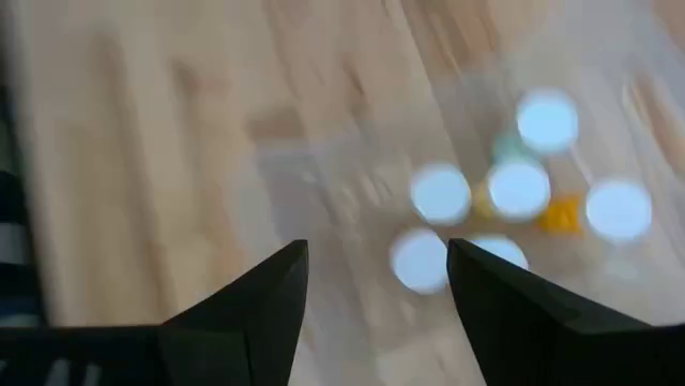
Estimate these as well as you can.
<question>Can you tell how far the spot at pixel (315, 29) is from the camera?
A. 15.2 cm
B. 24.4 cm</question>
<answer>B.</answer>
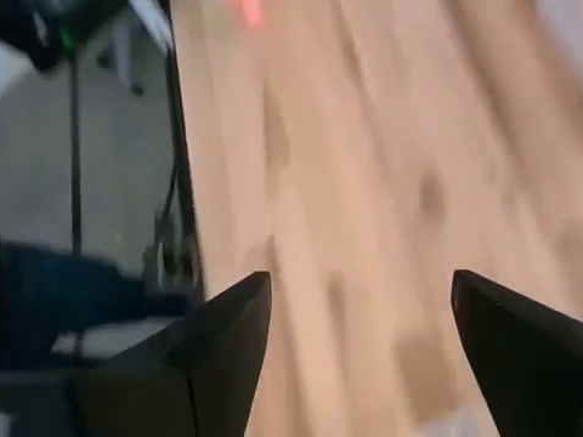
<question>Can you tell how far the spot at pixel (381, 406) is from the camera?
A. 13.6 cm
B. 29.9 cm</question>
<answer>B.</answer>
